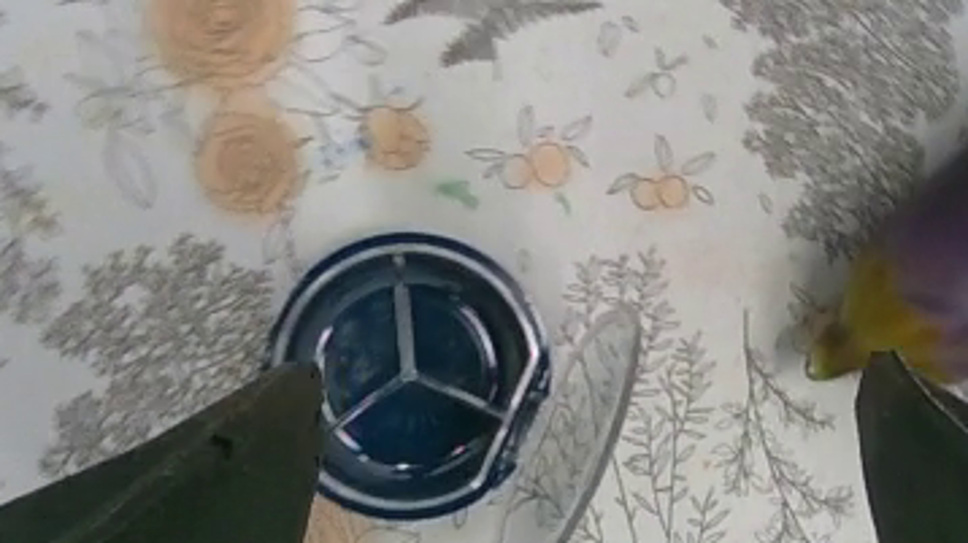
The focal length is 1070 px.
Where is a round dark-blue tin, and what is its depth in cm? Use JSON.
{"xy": [423, 339], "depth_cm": 28.6}
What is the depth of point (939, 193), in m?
0.28
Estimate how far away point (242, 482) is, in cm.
11.5
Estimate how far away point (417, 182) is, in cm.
29.5
